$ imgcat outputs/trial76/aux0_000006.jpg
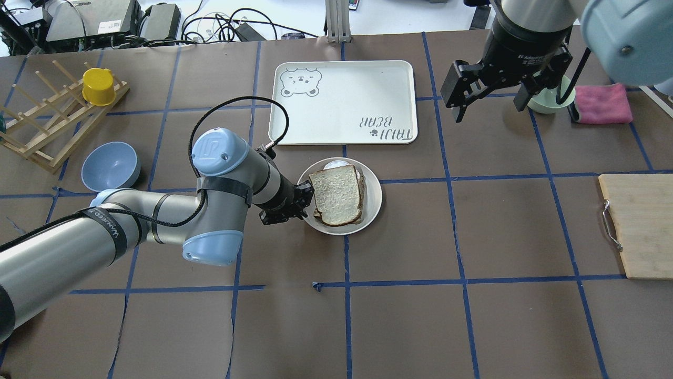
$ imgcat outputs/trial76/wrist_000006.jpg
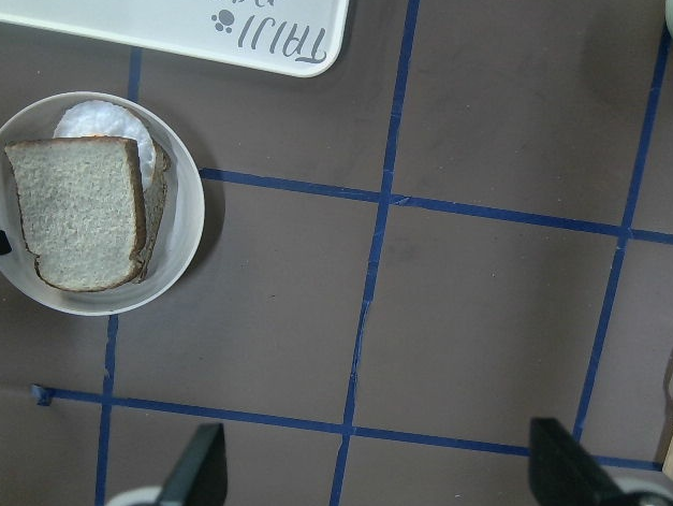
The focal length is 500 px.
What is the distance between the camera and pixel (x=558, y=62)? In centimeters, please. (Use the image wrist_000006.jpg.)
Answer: Roughly 46.2cm.
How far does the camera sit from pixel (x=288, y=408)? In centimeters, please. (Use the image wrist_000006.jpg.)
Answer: Depth: 51.1cm.
